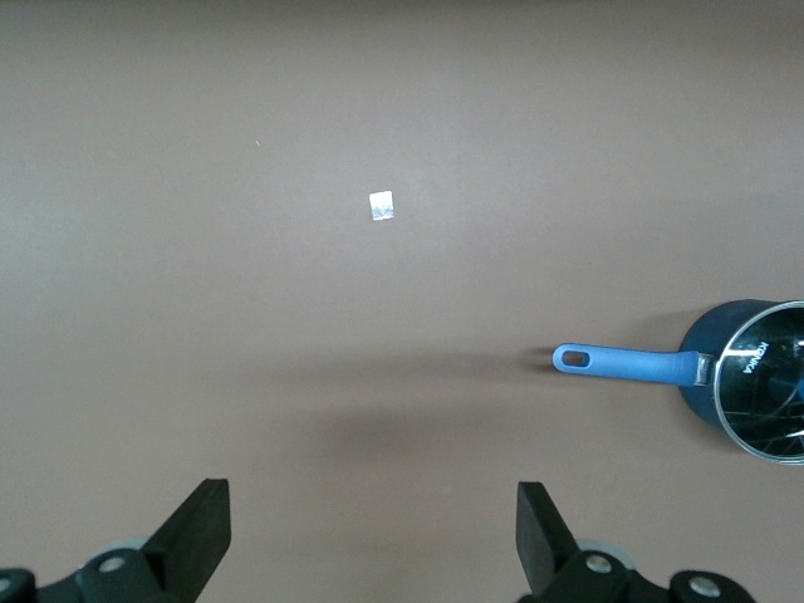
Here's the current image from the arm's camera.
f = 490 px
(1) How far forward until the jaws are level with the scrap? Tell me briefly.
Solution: About 16.0 in, forward only.
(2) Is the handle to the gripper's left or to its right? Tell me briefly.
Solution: The handle? right.
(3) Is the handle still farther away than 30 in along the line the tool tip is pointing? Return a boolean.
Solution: False
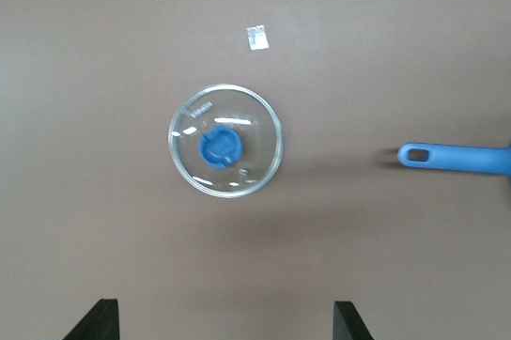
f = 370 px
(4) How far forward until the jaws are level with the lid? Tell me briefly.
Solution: About 13.8 in, forward only.
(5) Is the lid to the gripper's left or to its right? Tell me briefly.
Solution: The lid? left.
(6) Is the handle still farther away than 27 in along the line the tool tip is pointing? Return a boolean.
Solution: False
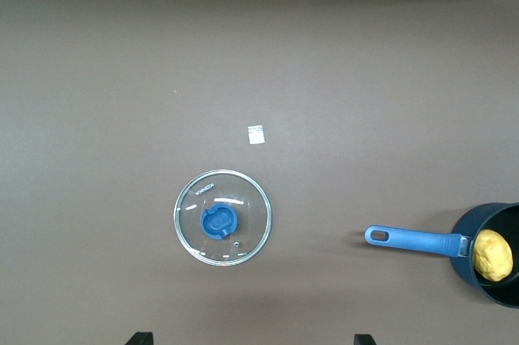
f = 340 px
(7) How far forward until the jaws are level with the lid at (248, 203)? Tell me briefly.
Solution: About 17.4 in, forward only.
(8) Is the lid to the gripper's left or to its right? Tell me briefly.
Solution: The lid? left.
